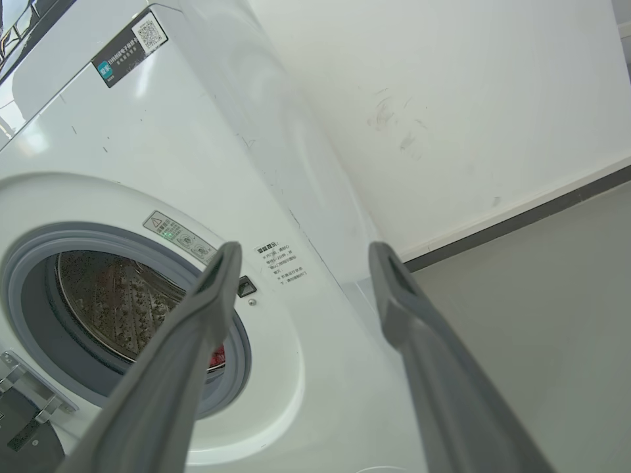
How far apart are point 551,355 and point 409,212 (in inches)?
18.89

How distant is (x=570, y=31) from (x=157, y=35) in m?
0.879

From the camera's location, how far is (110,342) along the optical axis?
559mm

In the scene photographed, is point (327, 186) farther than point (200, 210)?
Yes

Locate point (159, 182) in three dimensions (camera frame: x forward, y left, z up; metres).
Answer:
(0.286, 0.142, 0.049)

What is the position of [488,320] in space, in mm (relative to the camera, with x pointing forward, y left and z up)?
(754, -395, -192)

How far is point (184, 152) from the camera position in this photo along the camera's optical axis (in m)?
0.272

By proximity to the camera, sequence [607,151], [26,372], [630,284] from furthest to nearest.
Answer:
1. [607,151]
2. [630,284]
3. [26,372]

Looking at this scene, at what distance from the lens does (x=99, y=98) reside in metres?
0.257

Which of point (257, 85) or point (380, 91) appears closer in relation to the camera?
point (257, 85)

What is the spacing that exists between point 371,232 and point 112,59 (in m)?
0.587

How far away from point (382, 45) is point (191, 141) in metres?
0.670

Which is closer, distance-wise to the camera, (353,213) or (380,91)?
(353,213)

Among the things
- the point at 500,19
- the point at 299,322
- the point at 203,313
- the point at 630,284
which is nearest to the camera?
the point at 203,313

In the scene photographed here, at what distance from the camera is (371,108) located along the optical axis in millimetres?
829

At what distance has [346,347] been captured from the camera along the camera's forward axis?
0.365m

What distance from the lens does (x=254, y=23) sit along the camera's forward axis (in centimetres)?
57.0

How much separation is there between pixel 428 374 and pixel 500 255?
949 mm

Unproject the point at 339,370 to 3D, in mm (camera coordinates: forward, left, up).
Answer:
(382, -28, -157)

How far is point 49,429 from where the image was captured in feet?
1.567

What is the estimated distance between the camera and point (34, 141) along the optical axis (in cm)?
27.8

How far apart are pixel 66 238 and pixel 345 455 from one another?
0.468 meters

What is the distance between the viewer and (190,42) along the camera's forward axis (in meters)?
0.255
